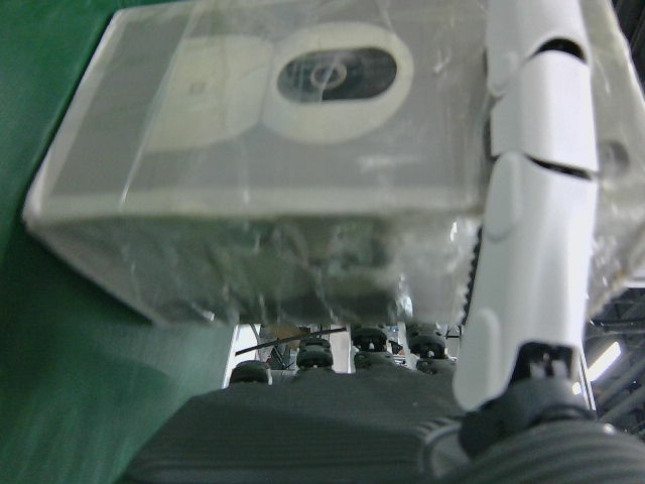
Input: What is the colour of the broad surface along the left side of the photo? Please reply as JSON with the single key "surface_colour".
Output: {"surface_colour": "green"}
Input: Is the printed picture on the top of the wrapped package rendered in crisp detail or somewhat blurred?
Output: The printed picture appears somewhat blurred.
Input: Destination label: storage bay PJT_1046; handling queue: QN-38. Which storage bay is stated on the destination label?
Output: The destination label states storage bay PJT_1046.
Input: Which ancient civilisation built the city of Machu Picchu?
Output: The Inca civilisation
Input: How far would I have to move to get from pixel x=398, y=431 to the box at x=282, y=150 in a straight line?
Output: 7.3 cm
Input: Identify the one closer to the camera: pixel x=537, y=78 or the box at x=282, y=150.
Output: pixel x=537, y=78
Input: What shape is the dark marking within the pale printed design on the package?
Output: The dark marking is an elongated oval with rounded ends.
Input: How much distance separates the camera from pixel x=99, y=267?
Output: 14.0 cm
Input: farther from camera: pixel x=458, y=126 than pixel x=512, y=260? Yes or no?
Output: yes
